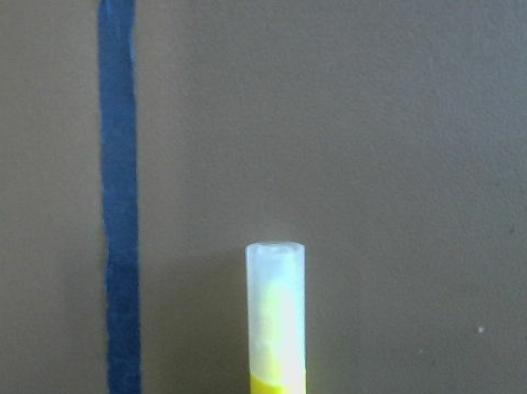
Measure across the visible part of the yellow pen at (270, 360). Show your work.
True size ≈ 1.6 cm
Opposite edges: (249, 360), (305, 360)
Size in the image = 305 - 249 = 56 px
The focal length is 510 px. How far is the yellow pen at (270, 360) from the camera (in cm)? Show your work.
Depth = focal length * true size / size in the image = 510 * 1.6 / 56 = 14.6 cm
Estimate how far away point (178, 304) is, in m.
0.15
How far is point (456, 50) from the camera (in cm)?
13.6
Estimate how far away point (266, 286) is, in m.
0.14
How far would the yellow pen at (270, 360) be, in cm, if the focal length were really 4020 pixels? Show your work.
Depth = focal length * true size / size in the image = 4020 * 1.6 / 56 = 114.9 cm
